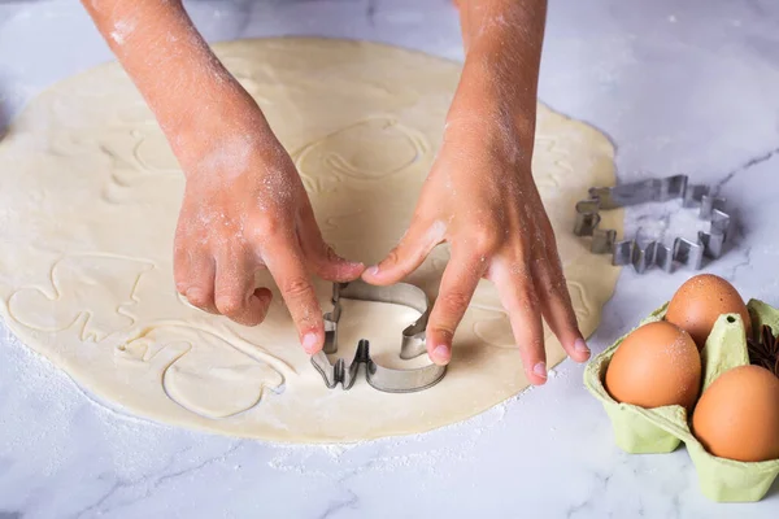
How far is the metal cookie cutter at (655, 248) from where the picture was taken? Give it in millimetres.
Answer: About 810 millimetres from the camera.
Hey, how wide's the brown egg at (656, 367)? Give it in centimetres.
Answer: It's about 4.4 centimetres across.
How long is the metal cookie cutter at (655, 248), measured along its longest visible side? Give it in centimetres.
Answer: Around 8.6 centimetres long.
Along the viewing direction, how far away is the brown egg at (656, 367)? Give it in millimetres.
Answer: Looks like 659 millimetres.
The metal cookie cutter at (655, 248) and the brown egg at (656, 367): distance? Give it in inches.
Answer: Straight line: 6.4 inches.
